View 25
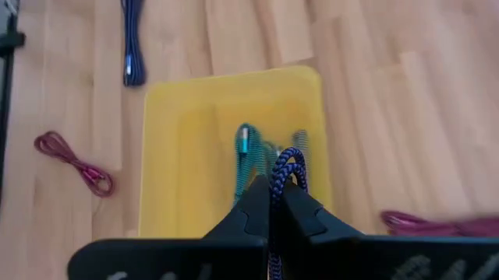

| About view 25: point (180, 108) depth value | 342 mm |
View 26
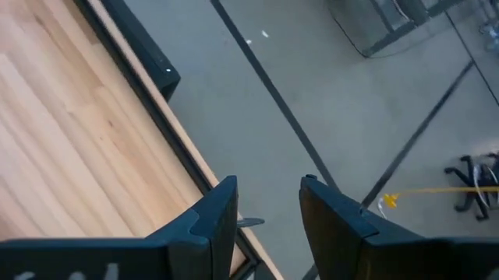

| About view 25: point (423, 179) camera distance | 270 mm |
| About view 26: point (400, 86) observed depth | 2465 mm |
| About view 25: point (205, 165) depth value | 318 mm |
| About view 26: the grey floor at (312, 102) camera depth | 1857 mm |
